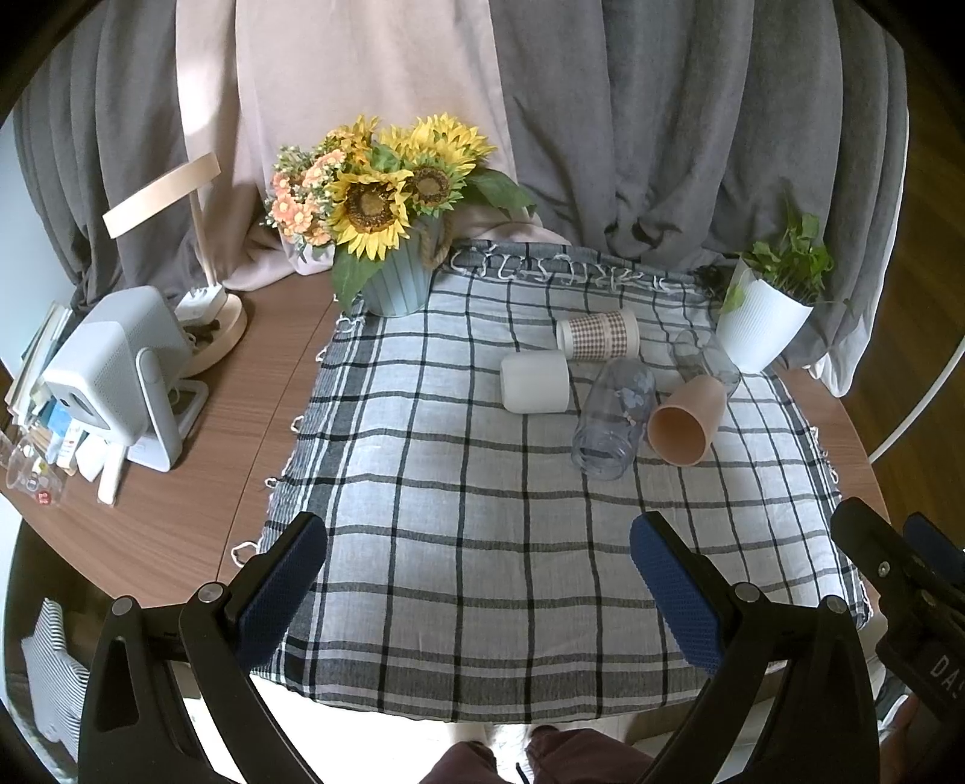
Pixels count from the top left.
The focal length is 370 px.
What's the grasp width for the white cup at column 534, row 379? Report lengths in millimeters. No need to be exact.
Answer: Approximately 69 millimeters.
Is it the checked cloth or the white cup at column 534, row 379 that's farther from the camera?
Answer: The white cup.
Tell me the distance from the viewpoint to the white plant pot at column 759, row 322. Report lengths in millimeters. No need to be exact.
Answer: About 409 millimeters from the camera.
